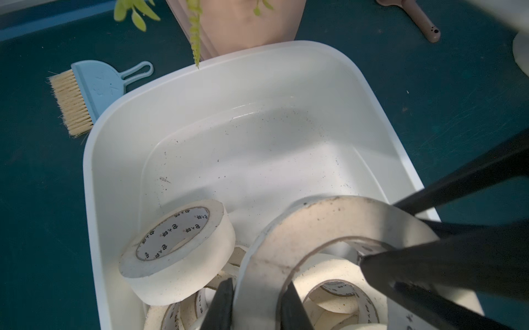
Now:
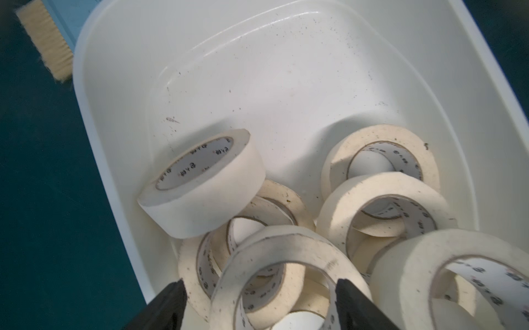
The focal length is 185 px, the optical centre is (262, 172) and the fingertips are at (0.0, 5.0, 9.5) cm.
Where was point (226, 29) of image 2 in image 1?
[220, 113]
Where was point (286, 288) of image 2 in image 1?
out of view
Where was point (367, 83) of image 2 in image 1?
[334, 167]
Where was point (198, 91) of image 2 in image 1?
[190, 157]
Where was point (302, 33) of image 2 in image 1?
[283, 121]
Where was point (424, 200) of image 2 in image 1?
[367, 288]
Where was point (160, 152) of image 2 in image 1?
[149, 208]
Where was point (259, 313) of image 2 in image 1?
out of view
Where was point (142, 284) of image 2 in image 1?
out of view
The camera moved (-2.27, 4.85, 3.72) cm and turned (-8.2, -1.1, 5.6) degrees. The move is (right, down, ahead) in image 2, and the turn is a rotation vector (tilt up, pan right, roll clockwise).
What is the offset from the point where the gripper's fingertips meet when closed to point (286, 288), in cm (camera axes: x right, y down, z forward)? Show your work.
Match in image 1: out of view, so can't triangulate
Estimated depth: about 16.1 cm
Right of the camera: about 2.1 cm
Down from the camera: about 9.4 cm
From the fingertips = (right, down, depth) - fingertips = (2.1, 9.4, 16.1) - (0.0, 5.0, 9.5) = (2.1, 4.4, 6.6) cm
Is that point where the fingertips would close? no
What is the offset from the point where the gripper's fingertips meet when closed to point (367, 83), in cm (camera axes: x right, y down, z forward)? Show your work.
Match in image 1: (334, 167)
Lens distortion: small, but non-square pixels can throw off triangulation
Estimated depth: about 23.5 cm
Right of the camera: about 13.4 cm
Down from the camera: about -10.6 cm
From the fingertips = (right, down, depth) - fingertips = (13.4, -10.6, 23.5) - (0.0, 5.0, 9.5) = (13.4, -15.6, 14.0) cm
Is that point where the fingertips would close? no
